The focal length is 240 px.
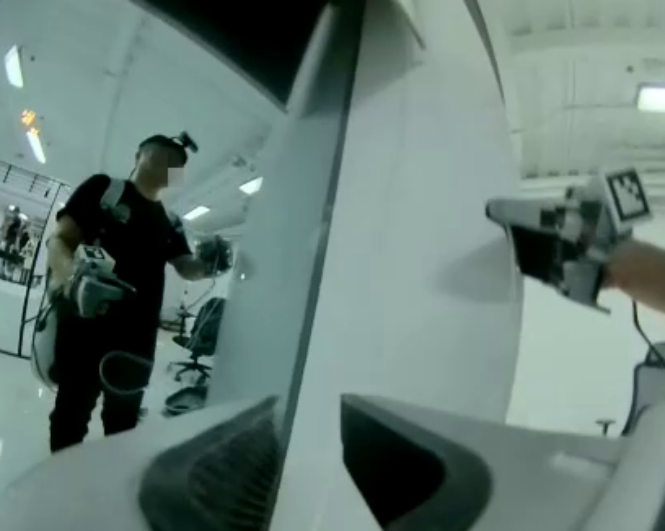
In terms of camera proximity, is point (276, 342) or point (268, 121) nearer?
point (276, 342)

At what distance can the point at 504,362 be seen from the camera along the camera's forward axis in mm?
278

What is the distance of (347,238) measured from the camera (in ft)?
1.59

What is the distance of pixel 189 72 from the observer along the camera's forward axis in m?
1.57

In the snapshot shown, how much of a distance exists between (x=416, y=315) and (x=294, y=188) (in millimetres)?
454

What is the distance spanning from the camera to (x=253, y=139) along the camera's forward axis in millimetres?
2527

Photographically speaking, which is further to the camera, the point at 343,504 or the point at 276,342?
the point at 276,342

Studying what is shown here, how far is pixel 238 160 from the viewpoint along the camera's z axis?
2840mm

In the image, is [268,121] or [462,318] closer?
[462,318]

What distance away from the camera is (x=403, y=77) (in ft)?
1.69

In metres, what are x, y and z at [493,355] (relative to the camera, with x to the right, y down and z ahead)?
(0.215, 0.116, 0.289)

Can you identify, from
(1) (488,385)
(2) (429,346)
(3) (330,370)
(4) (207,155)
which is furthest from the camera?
(4) (207,155)

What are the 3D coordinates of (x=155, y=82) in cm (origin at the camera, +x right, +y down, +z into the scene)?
(-153.3, -170.9, 159.3)

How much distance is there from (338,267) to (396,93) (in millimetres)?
434

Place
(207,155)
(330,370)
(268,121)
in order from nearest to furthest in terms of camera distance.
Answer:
(330,370) → (268,121) → (207,155)

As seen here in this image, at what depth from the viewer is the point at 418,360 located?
34.0 centimetres

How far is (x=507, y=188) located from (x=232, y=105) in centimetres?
251.5

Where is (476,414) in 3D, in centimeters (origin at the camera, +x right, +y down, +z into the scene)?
(19.6, 19.3, 27.4)

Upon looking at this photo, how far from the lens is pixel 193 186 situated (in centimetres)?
349.2

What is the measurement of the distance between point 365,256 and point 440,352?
0.676 ft

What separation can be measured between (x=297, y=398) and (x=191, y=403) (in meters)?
1.76

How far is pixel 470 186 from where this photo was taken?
368 millimetres

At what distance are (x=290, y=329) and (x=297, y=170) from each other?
430mm
